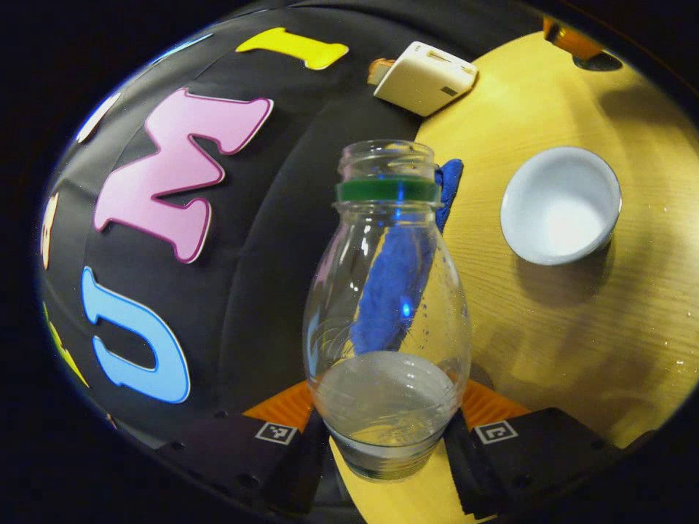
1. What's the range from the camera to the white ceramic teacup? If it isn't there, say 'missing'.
10.7 cm.
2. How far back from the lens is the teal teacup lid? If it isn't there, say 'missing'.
missing
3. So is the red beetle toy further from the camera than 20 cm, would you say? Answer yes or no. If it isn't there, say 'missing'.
missing
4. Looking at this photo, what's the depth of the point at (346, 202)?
7.4 cm.
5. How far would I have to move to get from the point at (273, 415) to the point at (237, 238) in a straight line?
35.3 cm.
